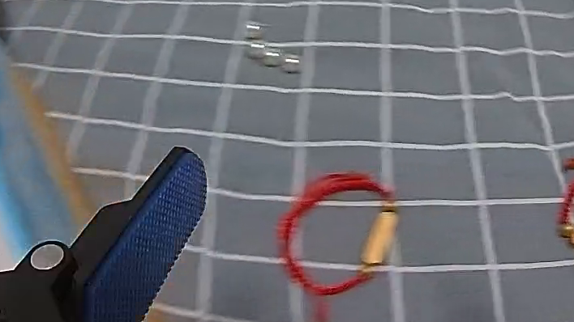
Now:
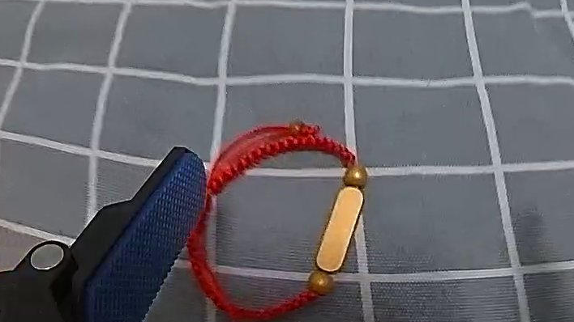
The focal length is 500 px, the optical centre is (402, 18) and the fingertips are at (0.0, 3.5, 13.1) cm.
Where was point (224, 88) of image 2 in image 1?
[299, 148]
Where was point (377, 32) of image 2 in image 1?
[405, 112]
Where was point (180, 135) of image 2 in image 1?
[268, 179]
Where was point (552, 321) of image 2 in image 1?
[517, 301]
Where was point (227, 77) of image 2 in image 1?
[302, 141]
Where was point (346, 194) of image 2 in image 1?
[383, 216]
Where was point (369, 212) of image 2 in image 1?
[398, 228]
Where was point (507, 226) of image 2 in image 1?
[488, 238]
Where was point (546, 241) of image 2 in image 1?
[514, 249]
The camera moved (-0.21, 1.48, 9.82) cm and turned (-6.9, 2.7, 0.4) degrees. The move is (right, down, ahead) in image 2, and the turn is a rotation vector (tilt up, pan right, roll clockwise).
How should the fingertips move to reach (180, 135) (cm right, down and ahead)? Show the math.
Same point in image 1: (268, 179)
Lens distortion: too large to triangulate
Depth ~ 16.7 cm
Right of the camera ~ -8.2 cm
Down from the camera ~ 4.3 cm
From the fingertips = (right, down, depth) - fingertips = (-8.2, 4.3, 16.7) - (0.0, 3.5, 13.1) = (-8.2, 0.8, 3.6) cm
Between the fingers? no
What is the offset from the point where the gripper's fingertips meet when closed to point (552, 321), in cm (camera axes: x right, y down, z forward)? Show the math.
Same point in image 1: (517, 301)
Lens distortion: large, but it mostly cancels out here
With the camera's turn undone = (517, 301) rotated by (6.9, -2.7, -0.4) degrees = (488, 223)
Parallax in y = 223 - 321 = -98 px
Pixels from centre = 223 - 18 = 205 px
Depth = (focal length * move down - pixels from centre * move ahead) / parallax = (500 * 1.48 - 205 * 9.82) / (-98) = (740 - 2013.1) / (-98) = -1273.1 / (-98) = 13.0 cm
Right of the camera ~ 4.7 cm
Down from the camera ~ 9.5 cm
From the fingertips = (right, down, depth) - fingertips = (4.7, 9.5, 13.0) - (0.0, 3.5, 13.1) = (4.7, 6.0, -0.1) cm
Between the fingers? no
